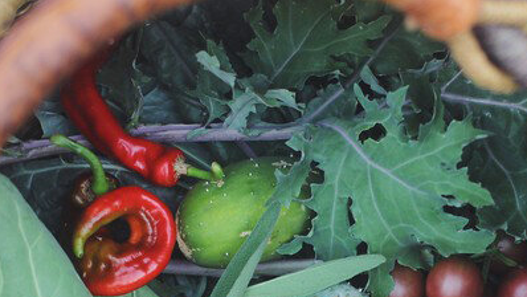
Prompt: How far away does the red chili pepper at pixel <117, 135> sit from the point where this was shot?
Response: 58.3 centimeters

